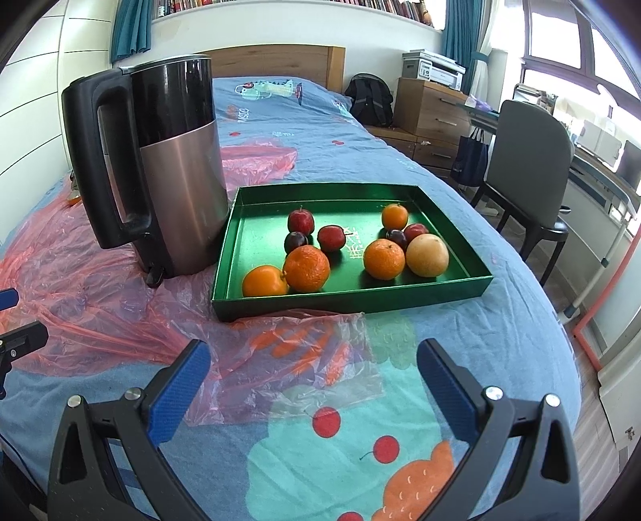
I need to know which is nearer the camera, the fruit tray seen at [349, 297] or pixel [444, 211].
the fruit tray seen at [349, 297]
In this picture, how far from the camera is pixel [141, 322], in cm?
19.2 cm
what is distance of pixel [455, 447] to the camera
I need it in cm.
12.8 cm
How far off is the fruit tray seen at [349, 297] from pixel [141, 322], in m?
0.200 m
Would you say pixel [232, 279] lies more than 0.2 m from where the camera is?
yes
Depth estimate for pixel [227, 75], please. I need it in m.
1.232 m
